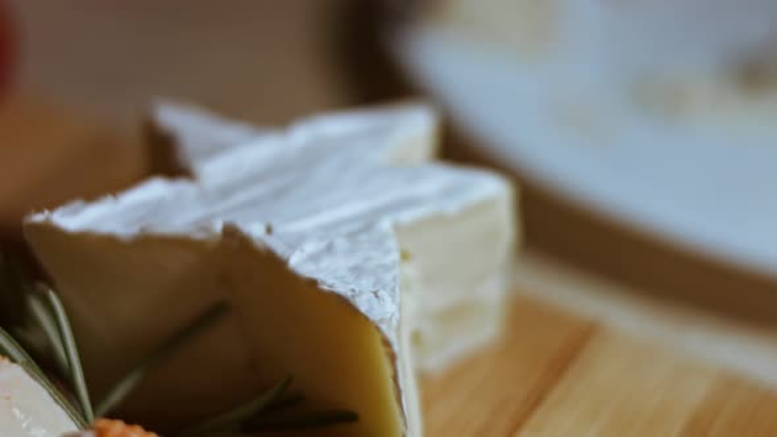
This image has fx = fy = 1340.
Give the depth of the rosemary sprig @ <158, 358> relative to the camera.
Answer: The range from the camera to the rosemary sprig @ <158, 358> is 19.3 centimetres.
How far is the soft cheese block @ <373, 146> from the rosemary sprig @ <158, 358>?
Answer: A straight line from the soft cheese block @ <373, 146> to the rosemary sprig @ <158, 358> would be 5.3 centimetres long.
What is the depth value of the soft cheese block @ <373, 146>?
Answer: The estimated depth of the soft cheese block @ <373, 146> from the camera is 22.1 centimetres.
